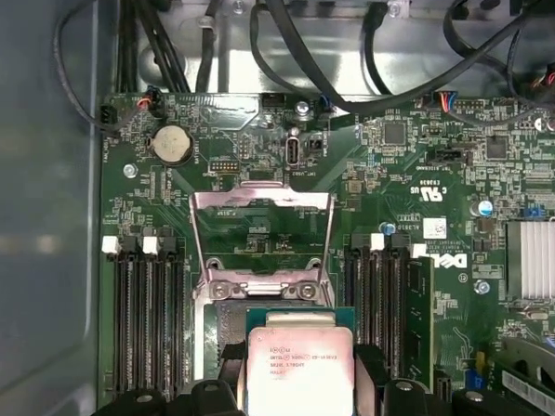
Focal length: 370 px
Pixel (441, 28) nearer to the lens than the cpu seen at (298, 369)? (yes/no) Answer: No
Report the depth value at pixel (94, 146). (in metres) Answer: 0.199 metres
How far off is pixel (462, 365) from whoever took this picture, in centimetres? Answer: 20.0 centimetres
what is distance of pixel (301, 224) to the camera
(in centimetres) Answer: 20.4 centimetres
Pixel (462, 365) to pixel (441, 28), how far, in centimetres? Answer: 19.9 centimetres
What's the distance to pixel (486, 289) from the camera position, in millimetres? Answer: 200 millimetres
